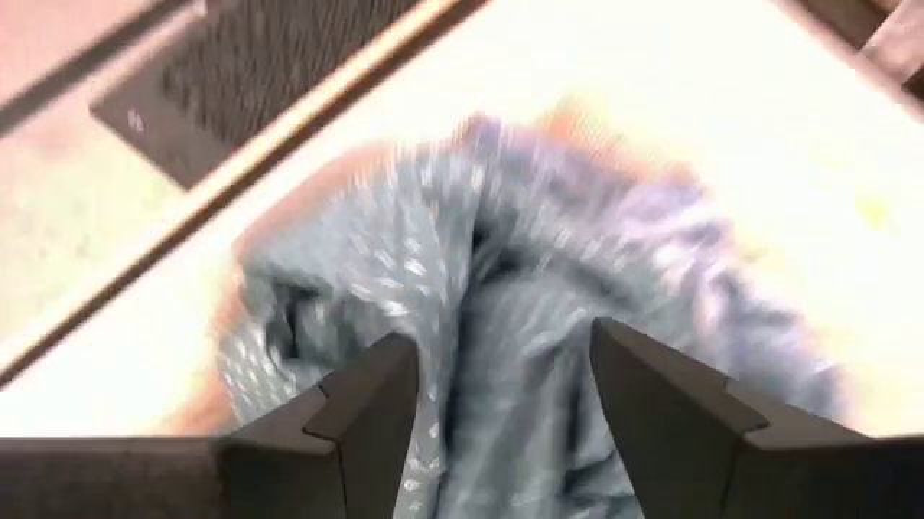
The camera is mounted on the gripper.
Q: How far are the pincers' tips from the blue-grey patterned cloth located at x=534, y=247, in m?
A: 0.198 m
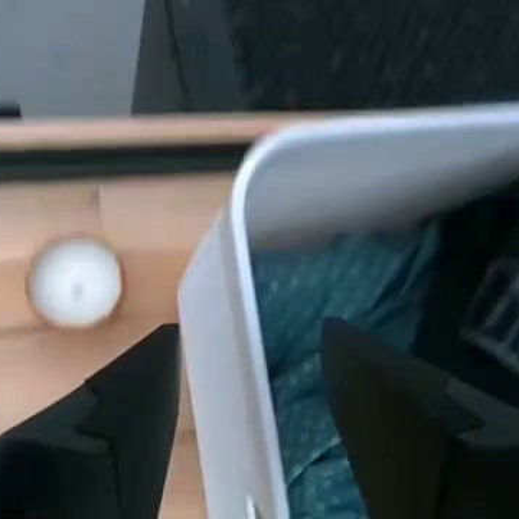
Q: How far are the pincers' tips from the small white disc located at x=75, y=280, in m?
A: 0.197 m
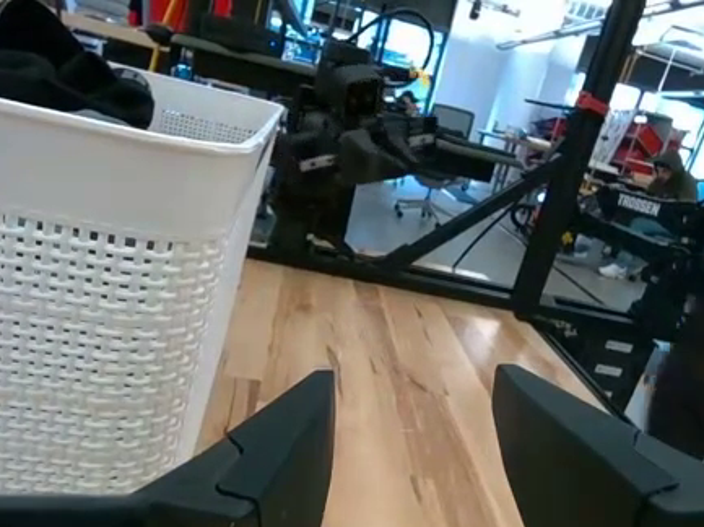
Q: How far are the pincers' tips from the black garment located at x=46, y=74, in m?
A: 0.261 m
